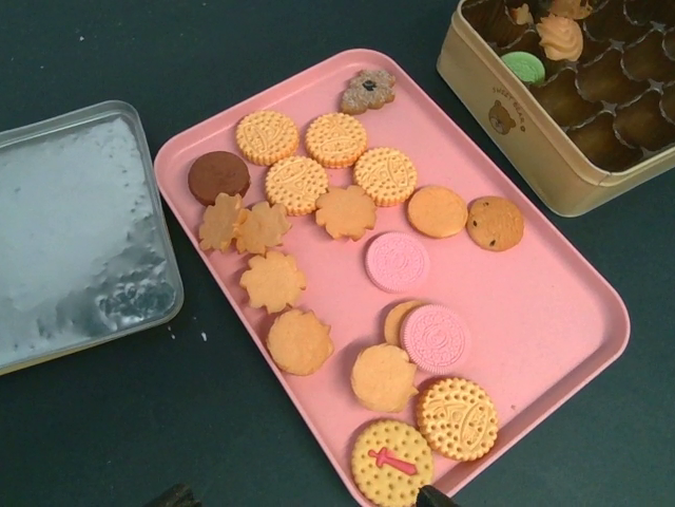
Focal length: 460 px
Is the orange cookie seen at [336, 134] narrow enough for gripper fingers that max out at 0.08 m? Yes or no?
Yes.

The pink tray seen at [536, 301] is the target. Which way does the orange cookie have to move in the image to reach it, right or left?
Right.

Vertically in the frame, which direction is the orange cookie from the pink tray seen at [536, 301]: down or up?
Up.

